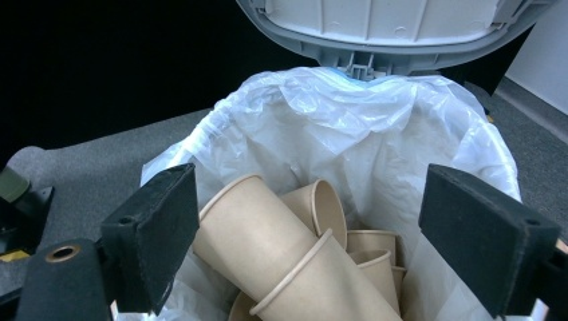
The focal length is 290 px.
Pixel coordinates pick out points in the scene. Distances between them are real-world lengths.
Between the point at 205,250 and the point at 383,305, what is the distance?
4.45 inches

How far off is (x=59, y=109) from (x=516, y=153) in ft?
6.230

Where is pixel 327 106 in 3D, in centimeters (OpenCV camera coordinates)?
(3.4, -4.2, 22.6)

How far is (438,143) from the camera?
20.6 cm

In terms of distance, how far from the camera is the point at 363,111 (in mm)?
215

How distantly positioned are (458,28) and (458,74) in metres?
1.357

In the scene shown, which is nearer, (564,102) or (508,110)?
(564,102)

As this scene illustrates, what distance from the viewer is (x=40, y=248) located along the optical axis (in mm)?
1124

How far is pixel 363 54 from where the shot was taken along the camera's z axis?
0.215 m

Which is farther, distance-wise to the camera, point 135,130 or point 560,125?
point 135,130

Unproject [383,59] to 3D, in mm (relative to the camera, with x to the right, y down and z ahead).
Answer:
(75, -75, 216)

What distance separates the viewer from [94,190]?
131.0cm

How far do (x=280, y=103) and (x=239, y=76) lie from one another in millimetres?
1110

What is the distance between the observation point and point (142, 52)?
43.04 inches

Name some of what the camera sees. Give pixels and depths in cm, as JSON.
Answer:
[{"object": "pale blue bag", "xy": [348, 126], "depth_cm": 22.5}]

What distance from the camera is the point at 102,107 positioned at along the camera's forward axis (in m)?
1.207

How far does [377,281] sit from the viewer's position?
0.217m

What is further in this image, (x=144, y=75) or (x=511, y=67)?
(x=511, y=67)
